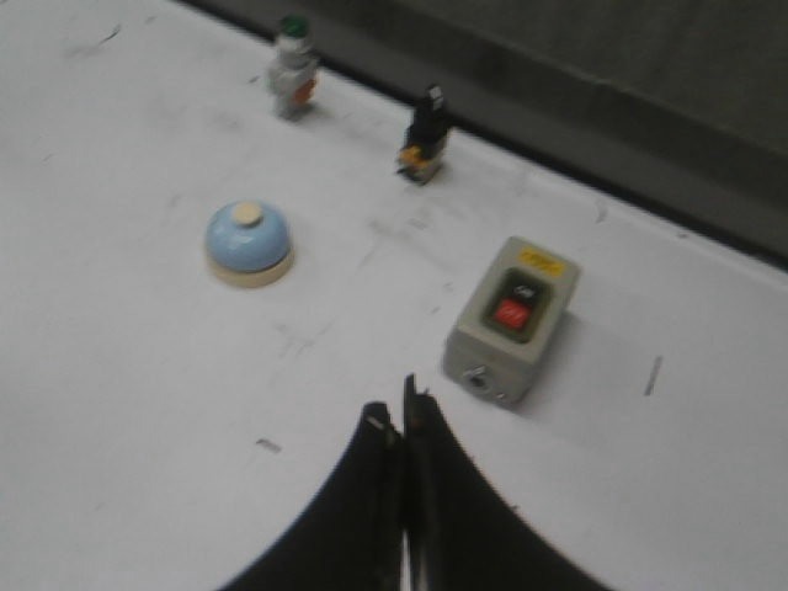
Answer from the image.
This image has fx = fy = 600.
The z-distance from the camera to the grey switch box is 14.2 in.
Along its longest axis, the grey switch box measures 4.3 in.
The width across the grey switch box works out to 2.1 in.
